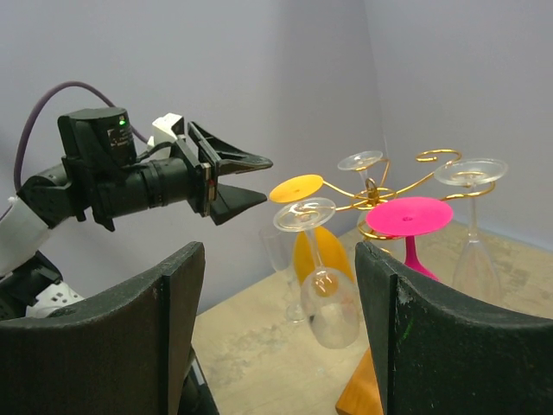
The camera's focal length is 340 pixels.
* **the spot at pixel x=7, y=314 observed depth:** 48 cm
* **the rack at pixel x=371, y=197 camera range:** 41 cm
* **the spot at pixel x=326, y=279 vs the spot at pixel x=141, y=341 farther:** the spot at pixel x=326, y=279
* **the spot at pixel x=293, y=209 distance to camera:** 37 cm
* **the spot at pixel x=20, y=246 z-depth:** 40 cm
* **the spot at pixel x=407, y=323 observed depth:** 9 cm
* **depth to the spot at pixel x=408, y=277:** 10 cm
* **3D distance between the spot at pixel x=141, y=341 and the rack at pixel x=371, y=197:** 36 cm
